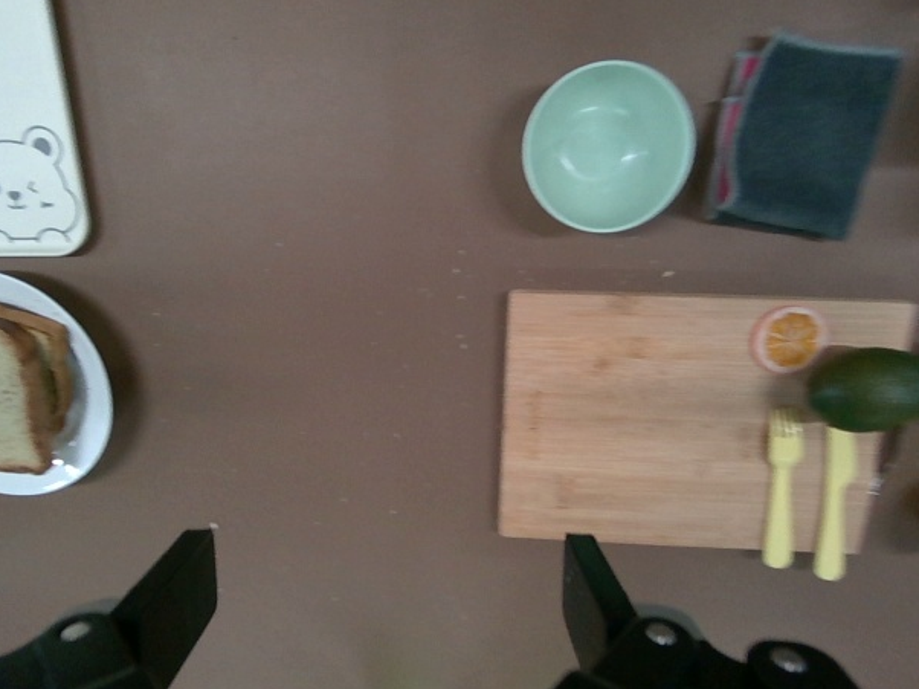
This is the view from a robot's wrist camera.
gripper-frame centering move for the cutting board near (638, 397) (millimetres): right: 193 and down: 38
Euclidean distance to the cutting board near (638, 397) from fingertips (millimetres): 399
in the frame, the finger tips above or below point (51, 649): above
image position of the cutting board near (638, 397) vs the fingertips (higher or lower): higher
